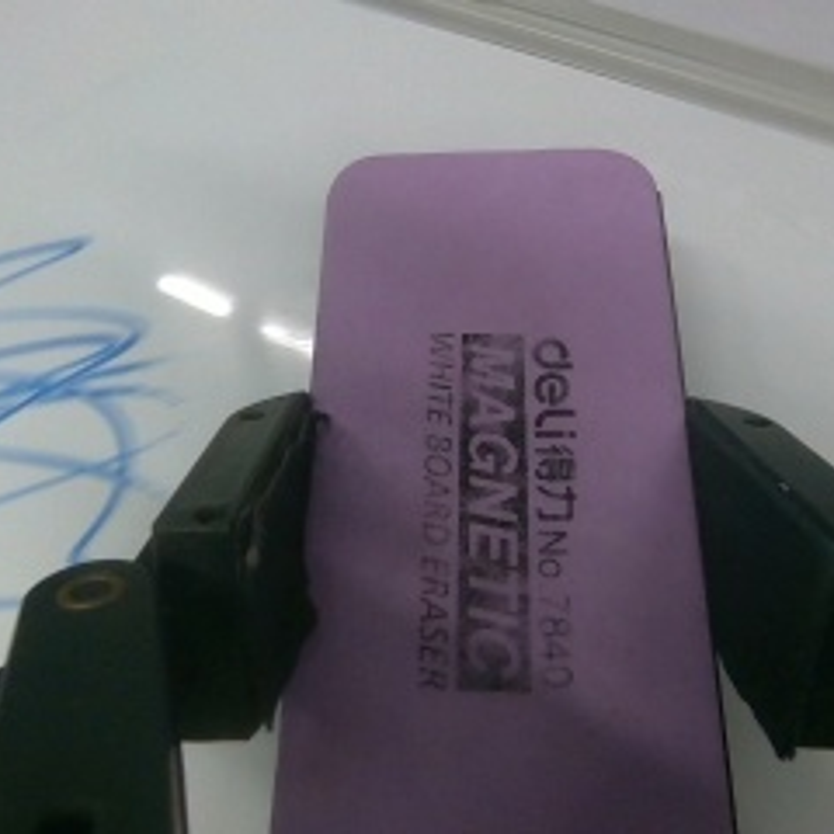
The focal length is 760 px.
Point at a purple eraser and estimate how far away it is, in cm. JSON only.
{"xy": [498, 703], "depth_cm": 8.0}
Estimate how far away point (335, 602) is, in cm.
8.5
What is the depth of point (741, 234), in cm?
14.2
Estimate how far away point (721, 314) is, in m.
0.14
